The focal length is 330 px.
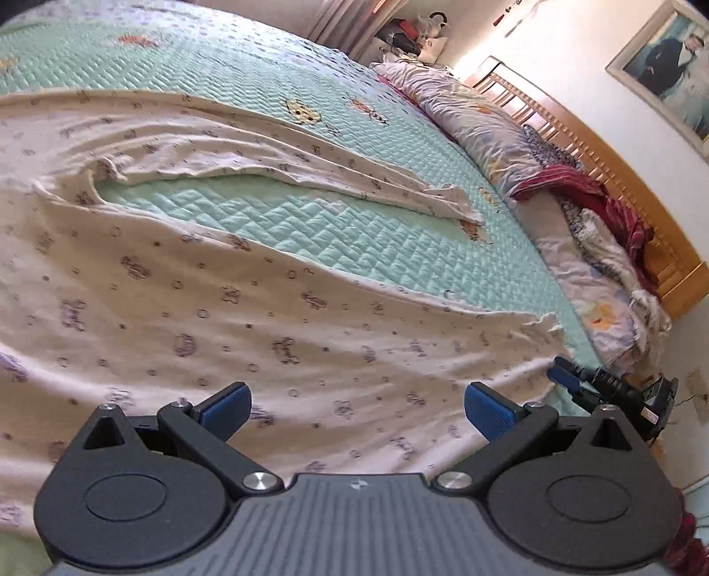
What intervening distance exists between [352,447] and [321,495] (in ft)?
0.474

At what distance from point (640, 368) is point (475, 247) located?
0.667 meters

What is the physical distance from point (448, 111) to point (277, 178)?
108.7cm

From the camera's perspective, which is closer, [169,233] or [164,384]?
[164,384]

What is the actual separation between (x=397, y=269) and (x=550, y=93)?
1797 millimetres

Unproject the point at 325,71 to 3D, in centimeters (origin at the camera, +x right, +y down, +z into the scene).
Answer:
(-10.4, -72.5, 83.2)

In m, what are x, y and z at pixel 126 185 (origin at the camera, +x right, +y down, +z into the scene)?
(-0.181, -0.094, 0.198)

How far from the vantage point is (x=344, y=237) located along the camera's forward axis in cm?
31.7

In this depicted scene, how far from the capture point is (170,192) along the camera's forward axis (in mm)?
222

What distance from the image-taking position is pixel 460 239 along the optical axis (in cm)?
50.5

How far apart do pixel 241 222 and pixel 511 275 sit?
47.4 centimetres

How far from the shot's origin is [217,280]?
20.0 centimetres

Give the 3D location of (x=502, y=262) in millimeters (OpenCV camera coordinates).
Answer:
(262, -81, 565)

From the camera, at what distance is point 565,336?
53.8 centimetres

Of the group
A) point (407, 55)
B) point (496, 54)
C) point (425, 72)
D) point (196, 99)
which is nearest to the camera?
point (196, 99)

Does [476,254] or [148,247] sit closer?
[148,247]

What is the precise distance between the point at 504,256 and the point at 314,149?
1.340 feet

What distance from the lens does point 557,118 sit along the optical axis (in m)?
1.245

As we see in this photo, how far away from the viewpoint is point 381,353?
0.247 meters

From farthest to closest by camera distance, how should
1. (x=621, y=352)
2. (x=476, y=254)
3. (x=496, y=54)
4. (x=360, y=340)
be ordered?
(x=496, y=54), (x=621, y=352), (x=476, y=254), (x=360, y=340)

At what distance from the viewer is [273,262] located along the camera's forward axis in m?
0.226

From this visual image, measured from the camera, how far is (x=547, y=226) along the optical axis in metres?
0.809

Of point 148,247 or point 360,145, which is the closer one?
point 148,247
